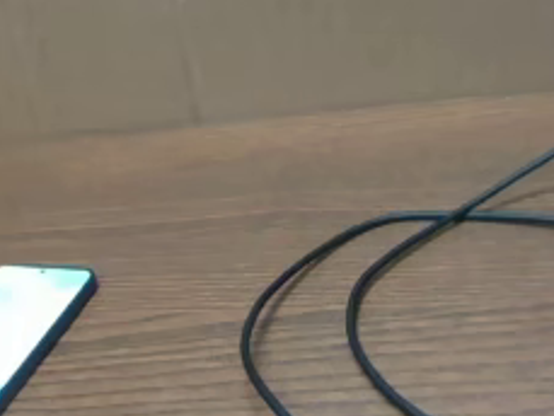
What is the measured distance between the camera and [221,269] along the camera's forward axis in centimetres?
46.4

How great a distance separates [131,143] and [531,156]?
0.308 meters

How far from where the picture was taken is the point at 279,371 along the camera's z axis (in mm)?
383

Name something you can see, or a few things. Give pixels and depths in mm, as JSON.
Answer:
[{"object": "table", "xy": [494, 264], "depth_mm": 433}]

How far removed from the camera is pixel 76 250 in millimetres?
508

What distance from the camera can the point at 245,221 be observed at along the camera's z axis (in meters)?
0.508

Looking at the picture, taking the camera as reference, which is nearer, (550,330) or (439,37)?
(550,330)

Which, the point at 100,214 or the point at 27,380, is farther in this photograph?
the point at 100,214

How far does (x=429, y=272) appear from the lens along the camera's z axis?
435 mm

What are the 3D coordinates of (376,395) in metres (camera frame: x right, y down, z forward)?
(0.043, 0.083, 0.361)

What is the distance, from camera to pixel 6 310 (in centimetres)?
44.3

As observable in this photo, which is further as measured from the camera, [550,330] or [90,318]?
[90,318]

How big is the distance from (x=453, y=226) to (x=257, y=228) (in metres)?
0.119

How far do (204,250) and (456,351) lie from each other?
0.562ft

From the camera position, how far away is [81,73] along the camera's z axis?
2.131ft

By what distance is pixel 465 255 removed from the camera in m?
0.443

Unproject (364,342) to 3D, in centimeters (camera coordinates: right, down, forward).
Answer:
(4.1, 6.5, 39.3)

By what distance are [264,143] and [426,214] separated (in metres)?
0.166
